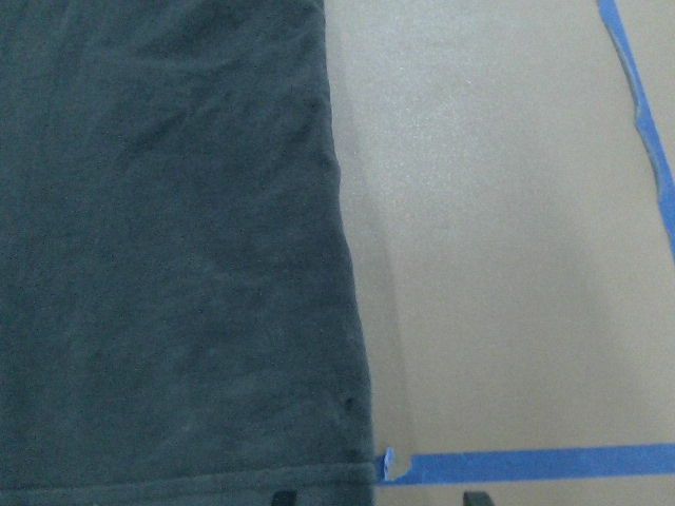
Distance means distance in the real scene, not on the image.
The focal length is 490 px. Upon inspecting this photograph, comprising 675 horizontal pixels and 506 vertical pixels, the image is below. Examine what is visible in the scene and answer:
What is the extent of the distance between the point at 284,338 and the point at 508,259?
9.6cm

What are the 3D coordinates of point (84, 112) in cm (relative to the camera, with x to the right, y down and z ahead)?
(-11.7, -6.4, 22.5)

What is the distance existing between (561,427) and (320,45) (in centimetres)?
19.5

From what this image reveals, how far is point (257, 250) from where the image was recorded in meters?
0.20

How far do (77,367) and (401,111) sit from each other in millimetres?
173

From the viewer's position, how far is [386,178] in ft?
0.70

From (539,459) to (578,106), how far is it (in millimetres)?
156

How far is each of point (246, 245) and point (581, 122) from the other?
0.16 metres

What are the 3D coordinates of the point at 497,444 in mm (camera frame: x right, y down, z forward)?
(56, 69, 173)

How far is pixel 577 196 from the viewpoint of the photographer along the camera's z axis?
0.21 meters

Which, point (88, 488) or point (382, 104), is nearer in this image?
point (88, 488)

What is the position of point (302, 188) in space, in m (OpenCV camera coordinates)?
(-0.015, -0.026, 0.203)

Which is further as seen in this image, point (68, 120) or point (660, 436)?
point (68, 120)

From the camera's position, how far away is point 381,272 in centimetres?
19.7

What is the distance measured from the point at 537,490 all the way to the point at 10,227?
0.751 ft

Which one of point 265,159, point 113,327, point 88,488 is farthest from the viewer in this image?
point 265,159

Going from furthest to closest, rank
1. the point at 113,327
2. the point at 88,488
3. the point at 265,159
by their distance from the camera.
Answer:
the point at 265,159, the point at 113,327, the point at 88,488

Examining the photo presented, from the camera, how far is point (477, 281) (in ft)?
0.64

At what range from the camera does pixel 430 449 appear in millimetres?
173

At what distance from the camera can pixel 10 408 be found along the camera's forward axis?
178 mm

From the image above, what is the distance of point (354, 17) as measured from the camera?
0.814ft

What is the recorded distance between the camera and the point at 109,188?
21.0cm

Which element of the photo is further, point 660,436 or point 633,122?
point 633,122
